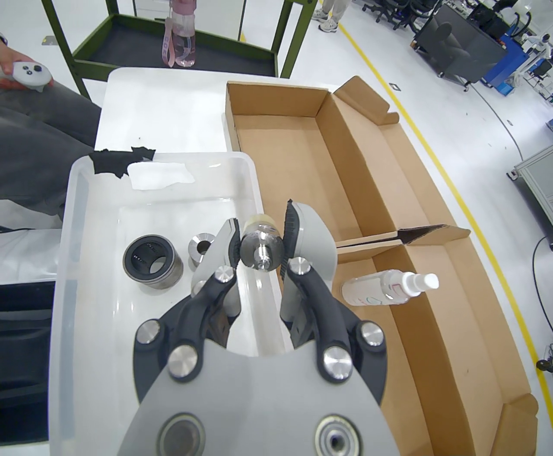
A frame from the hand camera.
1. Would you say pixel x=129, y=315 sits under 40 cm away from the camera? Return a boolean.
true
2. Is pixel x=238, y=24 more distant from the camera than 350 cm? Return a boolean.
false
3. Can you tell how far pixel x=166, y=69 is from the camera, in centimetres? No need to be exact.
about 43 cm
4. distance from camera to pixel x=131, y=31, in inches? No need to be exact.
about 29 in
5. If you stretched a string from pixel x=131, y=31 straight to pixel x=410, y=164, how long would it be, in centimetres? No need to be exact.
about 109 cm
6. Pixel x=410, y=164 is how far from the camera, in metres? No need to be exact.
about 0.49 m
